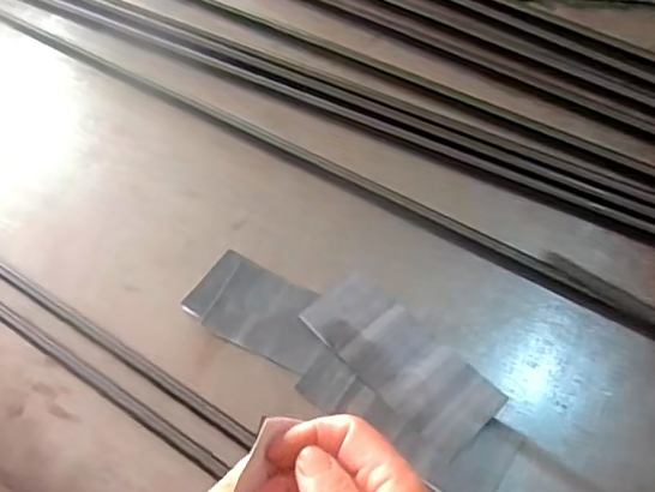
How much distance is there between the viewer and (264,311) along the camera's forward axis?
1.802 feet

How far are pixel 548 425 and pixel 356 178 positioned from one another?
266 millimetres

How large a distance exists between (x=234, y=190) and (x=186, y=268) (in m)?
0.087

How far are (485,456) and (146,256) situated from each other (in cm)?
31.7

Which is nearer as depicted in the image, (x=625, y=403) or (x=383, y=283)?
(x=625, y=403)

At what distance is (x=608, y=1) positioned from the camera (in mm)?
697

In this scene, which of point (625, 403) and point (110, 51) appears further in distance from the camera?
point (110, 51)

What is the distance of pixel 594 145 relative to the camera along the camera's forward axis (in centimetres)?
62.2

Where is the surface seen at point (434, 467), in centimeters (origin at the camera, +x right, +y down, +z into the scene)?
(7.6, 15.8, 48.1)

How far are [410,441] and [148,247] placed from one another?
27.2 centimetres

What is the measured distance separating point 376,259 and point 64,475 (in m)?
0.294

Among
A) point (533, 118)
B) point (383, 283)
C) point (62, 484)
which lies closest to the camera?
point (62, 484)

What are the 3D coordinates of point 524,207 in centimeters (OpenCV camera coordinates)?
(17.3, -3.4, 59.2)

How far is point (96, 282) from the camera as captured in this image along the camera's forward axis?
0.569 meters

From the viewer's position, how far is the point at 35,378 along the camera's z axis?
53.9 centimetres

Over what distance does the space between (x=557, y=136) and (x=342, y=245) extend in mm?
233

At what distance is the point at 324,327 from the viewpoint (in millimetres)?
543

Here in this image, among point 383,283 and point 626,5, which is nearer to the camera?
point 383,283

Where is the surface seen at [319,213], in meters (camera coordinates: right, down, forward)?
(-0.007, -0.029, 0.600)

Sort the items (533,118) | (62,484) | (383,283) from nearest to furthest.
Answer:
(62,484) → (383,283) → (533,118)

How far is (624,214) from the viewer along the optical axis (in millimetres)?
578

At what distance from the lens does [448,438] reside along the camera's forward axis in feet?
1.619

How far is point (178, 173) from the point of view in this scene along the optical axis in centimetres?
61.6
